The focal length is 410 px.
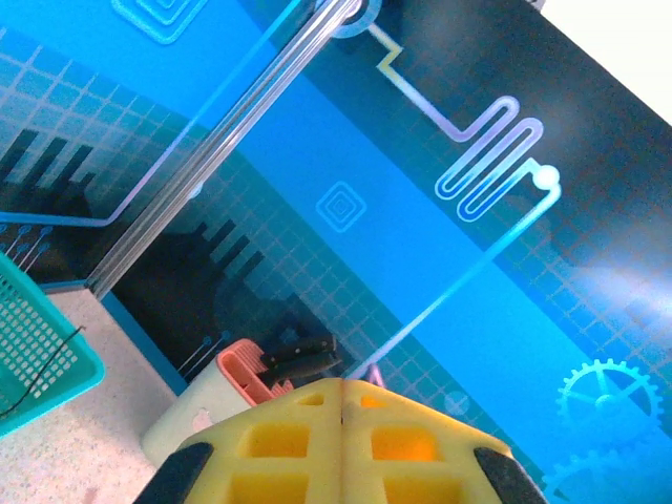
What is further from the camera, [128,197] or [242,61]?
[128,197]

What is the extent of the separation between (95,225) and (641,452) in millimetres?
1006

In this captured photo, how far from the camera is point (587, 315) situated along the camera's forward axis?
664mm

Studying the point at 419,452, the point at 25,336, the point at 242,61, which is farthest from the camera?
the point at 242,61

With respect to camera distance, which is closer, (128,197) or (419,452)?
(419,452)

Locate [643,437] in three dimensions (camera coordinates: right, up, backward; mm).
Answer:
(496, -300, -653)

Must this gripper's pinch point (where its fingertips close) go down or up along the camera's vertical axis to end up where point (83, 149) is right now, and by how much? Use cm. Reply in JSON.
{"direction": "up", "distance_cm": 18.2}

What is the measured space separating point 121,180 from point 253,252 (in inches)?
10.35

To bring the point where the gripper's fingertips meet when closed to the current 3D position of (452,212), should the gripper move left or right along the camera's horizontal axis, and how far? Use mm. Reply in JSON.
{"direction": "right", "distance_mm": 200}

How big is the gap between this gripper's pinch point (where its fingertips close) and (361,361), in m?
0.690

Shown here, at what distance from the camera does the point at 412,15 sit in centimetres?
70.7

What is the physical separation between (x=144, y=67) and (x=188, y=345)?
531 millimetres

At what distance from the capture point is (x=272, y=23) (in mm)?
668

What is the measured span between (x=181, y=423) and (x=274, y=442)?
0.633 m

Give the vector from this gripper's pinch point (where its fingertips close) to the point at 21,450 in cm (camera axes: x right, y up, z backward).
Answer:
(-39.9, -21.8, -41.9)

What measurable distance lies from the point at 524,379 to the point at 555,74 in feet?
1.670

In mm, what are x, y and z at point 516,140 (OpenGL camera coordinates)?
(300, 185, -676)

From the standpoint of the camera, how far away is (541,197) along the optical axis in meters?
0.671

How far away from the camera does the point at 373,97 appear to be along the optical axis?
28.74 inches

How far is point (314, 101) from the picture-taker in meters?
0.755

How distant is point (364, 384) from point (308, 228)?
69.2 cm

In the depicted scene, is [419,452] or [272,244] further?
[272,244]

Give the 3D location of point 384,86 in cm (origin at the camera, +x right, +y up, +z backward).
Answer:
(8.7, 29.3, -72.4)

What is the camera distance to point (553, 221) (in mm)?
668

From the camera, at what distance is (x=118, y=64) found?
0.524 metres

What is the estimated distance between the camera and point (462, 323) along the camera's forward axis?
0.713 metres

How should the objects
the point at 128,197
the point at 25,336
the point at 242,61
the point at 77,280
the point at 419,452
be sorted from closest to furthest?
the point at 419,452, the point at 25,336, the point at 242,61, the point at 128,197, the point at 77,280
